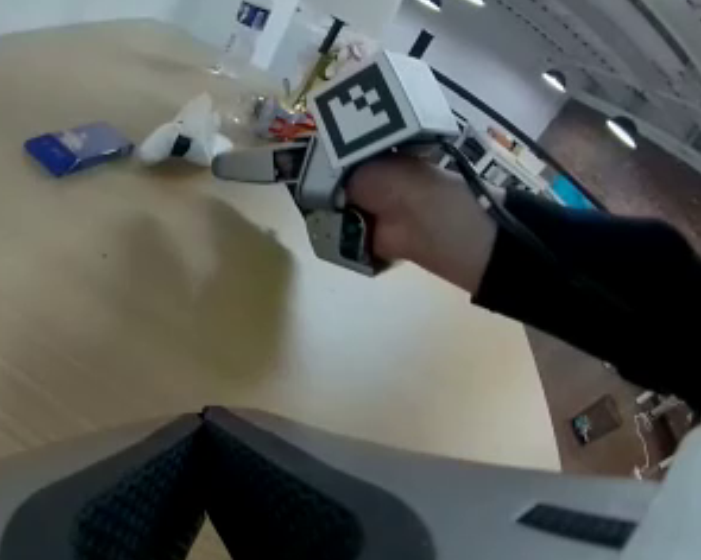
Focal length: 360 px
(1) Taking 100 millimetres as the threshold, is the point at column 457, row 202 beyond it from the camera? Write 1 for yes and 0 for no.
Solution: 1
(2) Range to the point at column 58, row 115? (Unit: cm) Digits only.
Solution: 28.2
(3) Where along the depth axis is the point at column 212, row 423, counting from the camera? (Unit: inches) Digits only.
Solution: 3.8
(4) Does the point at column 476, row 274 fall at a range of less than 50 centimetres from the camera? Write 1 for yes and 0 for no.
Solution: 1
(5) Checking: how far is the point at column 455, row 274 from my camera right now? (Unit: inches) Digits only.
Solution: 11.0
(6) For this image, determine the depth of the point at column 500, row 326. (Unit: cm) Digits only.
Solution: 58.0
